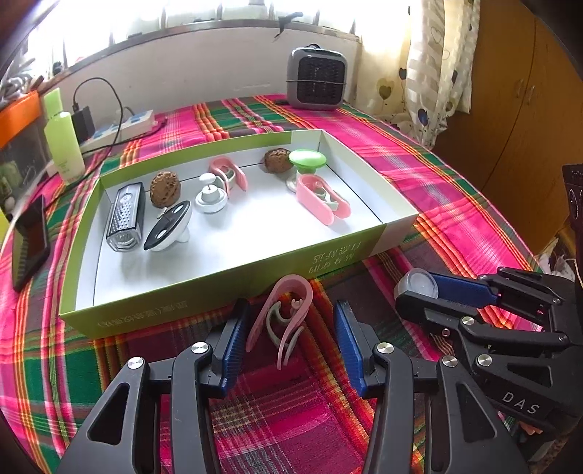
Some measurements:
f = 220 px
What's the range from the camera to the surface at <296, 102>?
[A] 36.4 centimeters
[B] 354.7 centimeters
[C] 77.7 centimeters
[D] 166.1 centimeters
A
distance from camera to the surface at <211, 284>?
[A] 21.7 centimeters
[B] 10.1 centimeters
B
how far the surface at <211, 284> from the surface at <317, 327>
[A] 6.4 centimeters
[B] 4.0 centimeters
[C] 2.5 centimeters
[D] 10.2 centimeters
A
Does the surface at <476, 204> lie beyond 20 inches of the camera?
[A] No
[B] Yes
A
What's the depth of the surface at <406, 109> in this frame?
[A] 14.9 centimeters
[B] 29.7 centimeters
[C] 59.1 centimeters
C
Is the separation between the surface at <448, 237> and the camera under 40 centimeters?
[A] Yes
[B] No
A
